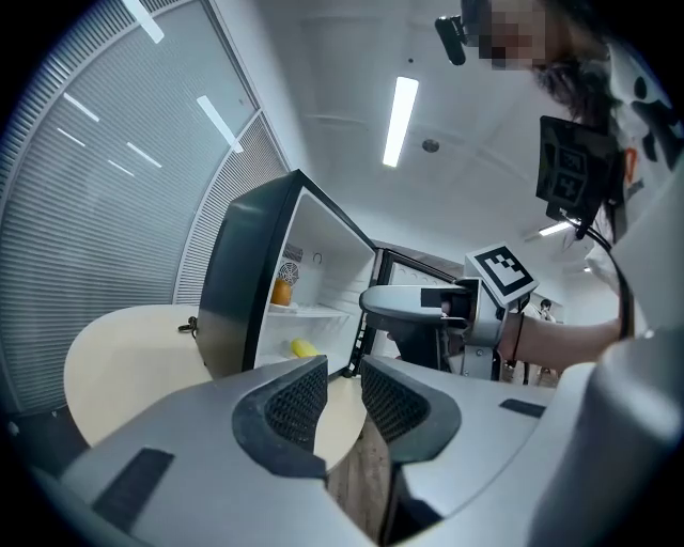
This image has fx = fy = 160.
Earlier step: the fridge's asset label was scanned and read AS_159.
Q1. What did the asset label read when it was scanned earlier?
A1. AS_159

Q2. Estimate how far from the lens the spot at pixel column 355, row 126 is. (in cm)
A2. 193cm

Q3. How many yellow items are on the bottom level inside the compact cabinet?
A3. One

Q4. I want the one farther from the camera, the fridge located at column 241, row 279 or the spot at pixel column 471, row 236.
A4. the spot at pixel column 471, row 236

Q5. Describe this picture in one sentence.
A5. A gripper's two dark-padded jaws point towards a small open fridge on a pale table, while a person on the right holds another gripper device with a black-and-white marker on it.

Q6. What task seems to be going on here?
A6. Handling food items in a mini fridge

